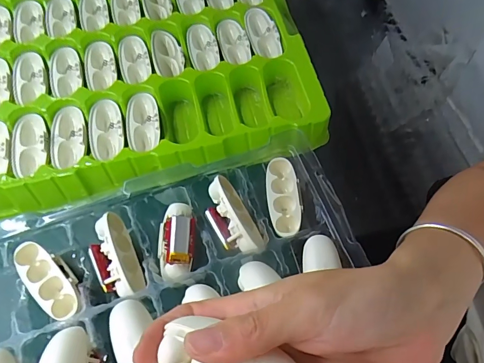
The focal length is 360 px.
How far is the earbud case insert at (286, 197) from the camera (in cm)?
27.9
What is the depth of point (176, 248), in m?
0.256
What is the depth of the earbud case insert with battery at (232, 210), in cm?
26.8
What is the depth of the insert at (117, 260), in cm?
25.8
